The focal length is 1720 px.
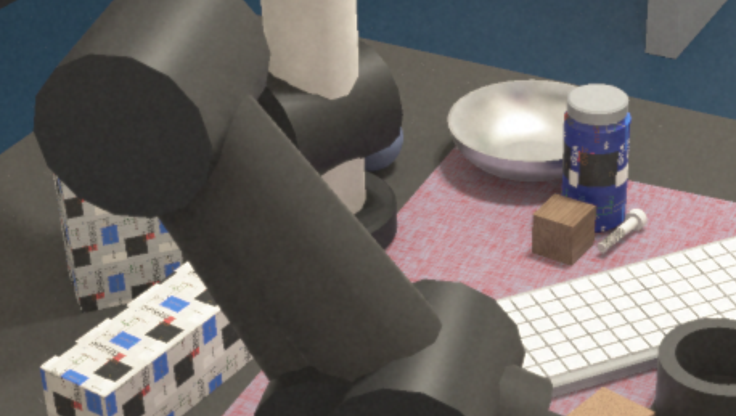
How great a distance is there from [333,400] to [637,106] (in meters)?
0.83

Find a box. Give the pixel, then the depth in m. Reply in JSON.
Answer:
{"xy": [140, 370], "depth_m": 1.324}

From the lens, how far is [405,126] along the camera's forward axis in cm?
178.0

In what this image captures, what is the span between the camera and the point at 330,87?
148.9 centimetres

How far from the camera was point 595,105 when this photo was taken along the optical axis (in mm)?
1533

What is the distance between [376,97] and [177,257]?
0.23m

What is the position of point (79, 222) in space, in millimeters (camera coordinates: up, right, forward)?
(-12, -245, 1468)

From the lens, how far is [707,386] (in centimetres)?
131.5

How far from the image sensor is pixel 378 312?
1.05 m

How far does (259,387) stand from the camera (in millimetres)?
1414

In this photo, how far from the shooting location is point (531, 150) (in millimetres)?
1719

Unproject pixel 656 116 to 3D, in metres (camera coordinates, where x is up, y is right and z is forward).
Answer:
(0.095, 0.299, 1.778)

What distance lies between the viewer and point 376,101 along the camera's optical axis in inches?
59.77
